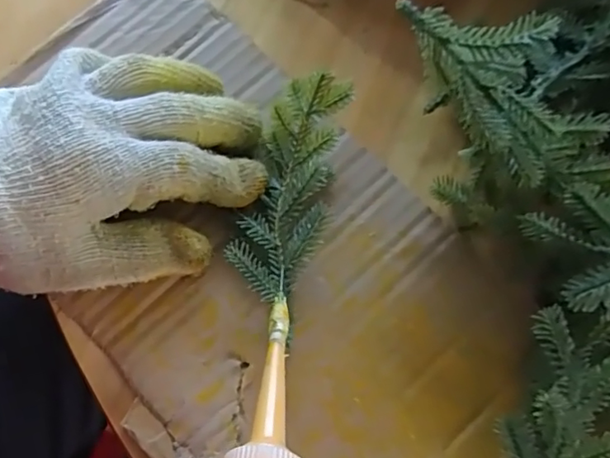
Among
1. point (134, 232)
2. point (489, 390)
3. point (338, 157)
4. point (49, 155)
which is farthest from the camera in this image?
point (338, 157)

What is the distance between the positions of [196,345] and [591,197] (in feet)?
0.581

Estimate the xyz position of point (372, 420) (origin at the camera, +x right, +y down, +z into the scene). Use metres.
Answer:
(0.031, 0.090, 0.246)

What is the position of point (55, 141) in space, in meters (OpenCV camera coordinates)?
(-0.102, -0.035, 0.208)

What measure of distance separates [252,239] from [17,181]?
108 millimetres

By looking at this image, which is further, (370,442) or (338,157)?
(338,157)

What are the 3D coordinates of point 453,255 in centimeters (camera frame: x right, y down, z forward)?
(7.1, 1.6, 28.2)

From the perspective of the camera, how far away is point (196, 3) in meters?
0.313

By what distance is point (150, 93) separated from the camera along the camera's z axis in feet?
0.809

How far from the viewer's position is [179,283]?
0.255 meters

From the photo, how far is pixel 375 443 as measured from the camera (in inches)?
9.55

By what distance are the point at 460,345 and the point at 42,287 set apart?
0.650ft

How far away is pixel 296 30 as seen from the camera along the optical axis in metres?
0.321

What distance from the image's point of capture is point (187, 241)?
239 mm

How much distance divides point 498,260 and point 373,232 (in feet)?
0.203

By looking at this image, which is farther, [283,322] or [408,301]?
[408,301]

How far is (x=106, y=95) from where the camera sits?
238 mm

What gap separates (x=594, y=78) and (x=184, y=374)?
0.223 metres

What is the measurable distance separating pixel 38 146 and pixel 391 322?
17.9 centimetres

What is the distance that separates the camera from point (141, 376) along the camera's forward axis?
237 mm

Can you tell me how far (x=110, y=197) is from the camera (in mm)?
219

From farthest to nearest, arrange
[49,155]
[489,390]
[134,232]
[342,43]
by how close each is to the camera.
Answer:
[342,43]
[489,390]
[134,232]
[49,155]

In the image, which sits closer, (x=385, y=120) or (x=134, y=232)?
(x=134, y=232)
